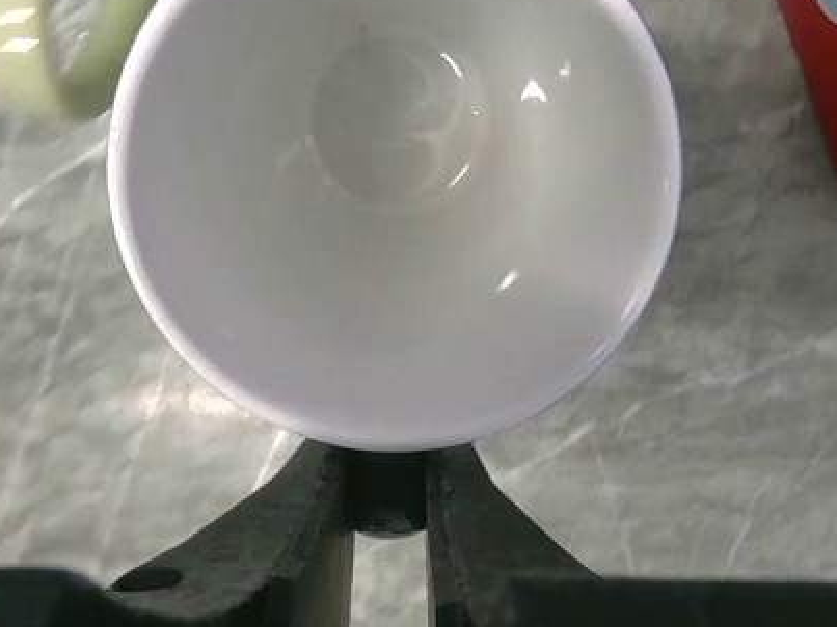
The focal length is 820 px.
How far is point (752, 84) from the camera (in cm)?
21.6
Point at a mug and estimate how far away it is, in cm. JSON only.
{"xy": [397, 146], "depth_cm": 13.7}
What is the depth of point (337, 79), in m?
0.130
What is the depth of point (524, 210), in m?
0.122
